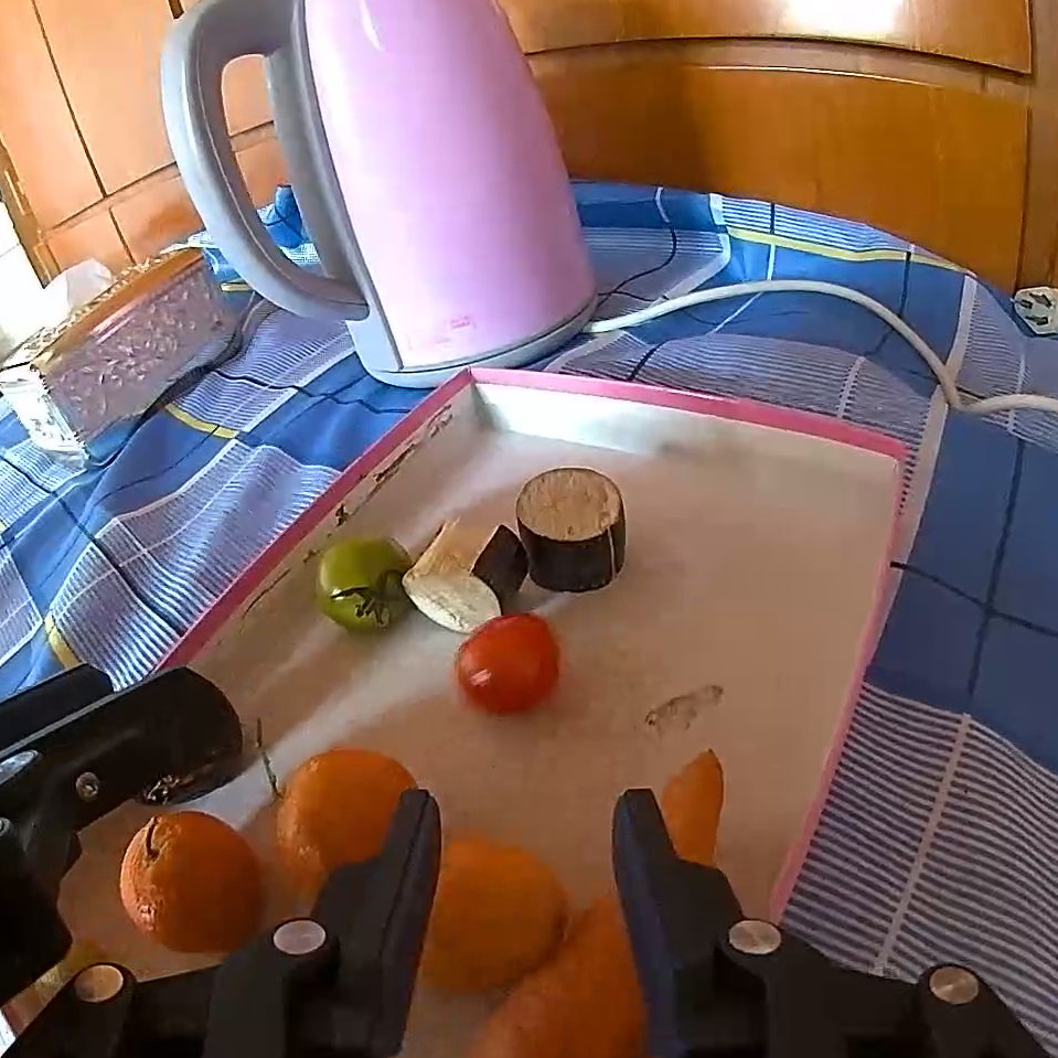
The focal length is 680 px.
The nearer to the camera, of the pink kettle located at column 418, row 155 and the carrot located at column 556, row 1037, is the carrot.
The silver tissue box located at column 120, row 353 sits 15.2 inches from the camera.
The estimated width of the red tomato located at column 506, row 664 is 1.1 inches.
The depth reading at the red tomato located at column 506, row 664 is 7.0 inches.
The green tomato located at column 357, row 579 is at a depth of 8.1 inches.
